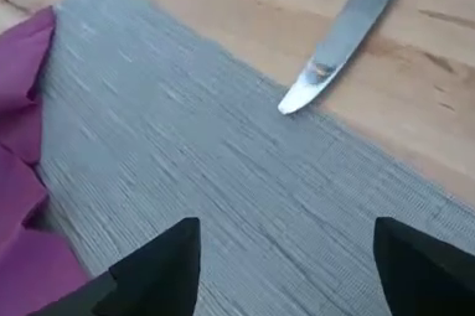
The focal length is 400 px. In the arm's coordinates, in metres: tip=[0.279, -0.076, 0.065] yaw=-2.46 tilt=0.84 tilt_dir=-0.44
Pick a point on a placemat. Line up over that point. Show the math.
Placemat: pixel (269, 192)
Spot straight below the gripper: (353, 269)
Offset right in the image ≈ -0.036 m
Offset up in the image ≈ 0.038 m
Image right, in the arm's axes = (cos(yaw), sin(yaw)) = (cos(-2.46), sin(-2.46)) = (-0.777, -0.630)
Image up, in the arm's axes = (-sin(yaw), cos(yaw)) = (0.630, -0.777)
Move = offset right · image right + offset up · image up = -0.036 · (-0.777, -0.630) + 0.038 · (0.630, -0.777) = (0.052, -0.007) m
Goal = tip + move = (0.279, -0.076) + (0.052, -0.007) = (0.331, -0.083) m
Length of the move = √(0.052² + (-0.007)²) = 0.052 m
Lined up before the move (within 0.02 m)? 0.052 ≥ 0.02, so no
